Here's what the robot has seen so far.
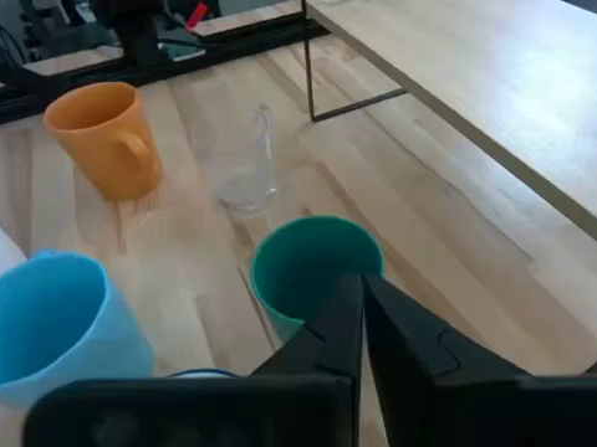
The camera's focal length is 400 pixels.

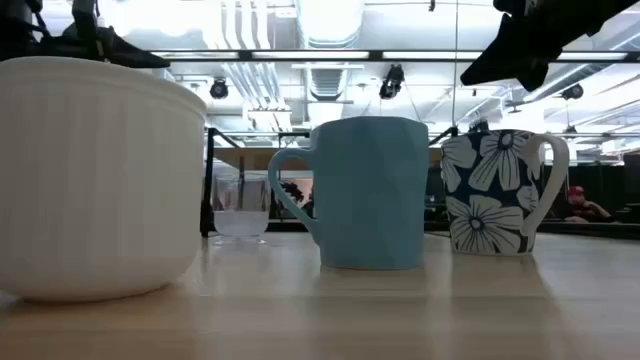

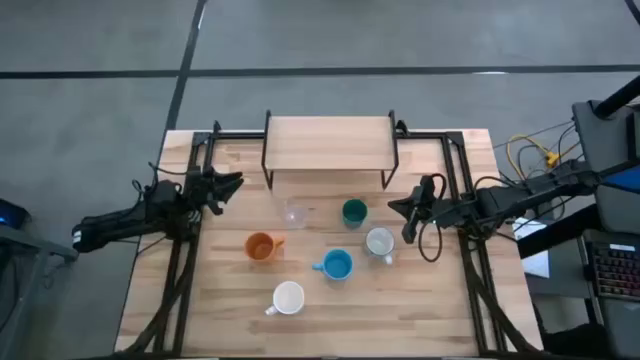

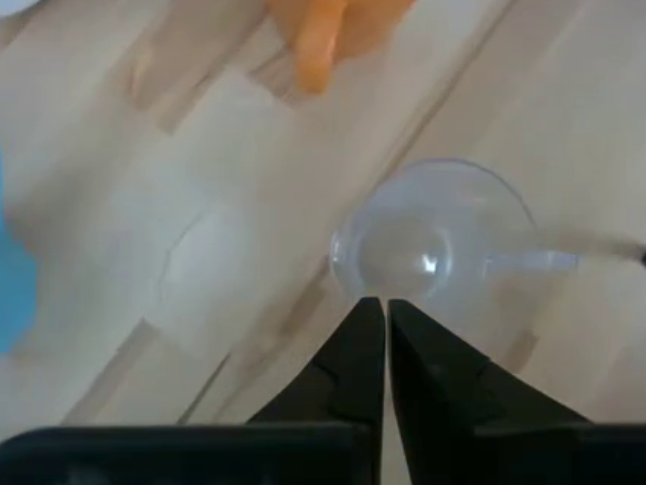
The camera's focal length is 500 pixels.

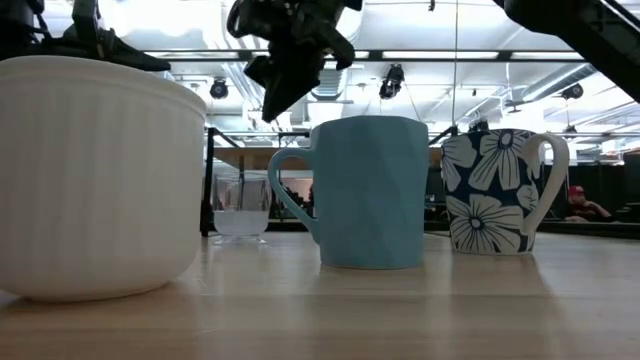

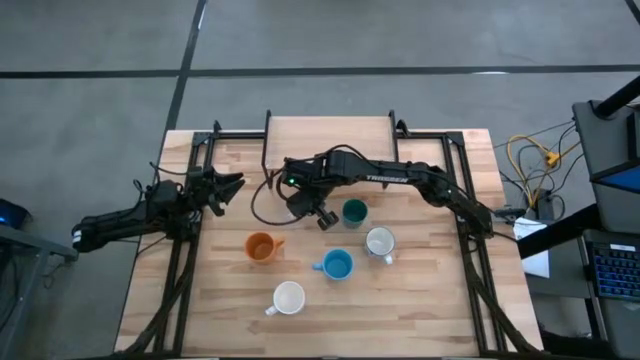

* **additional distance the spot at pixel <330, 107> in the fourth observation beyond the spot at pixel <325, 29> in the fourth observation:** 8 cm
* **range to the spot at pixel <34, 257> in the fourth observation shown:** 25 cm
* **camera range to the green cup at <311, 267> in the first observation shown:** 29 cm
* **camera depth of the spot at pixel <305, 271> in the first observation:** 29 cm
